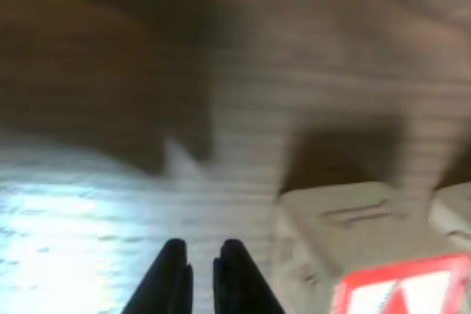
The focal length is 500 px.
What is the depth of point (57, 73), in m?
0.096
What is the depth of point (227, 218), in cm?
11.8
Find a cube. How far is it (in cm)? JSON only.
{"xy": [369, 270], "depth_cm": 9.5}
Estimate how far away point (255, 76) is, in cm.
10.7
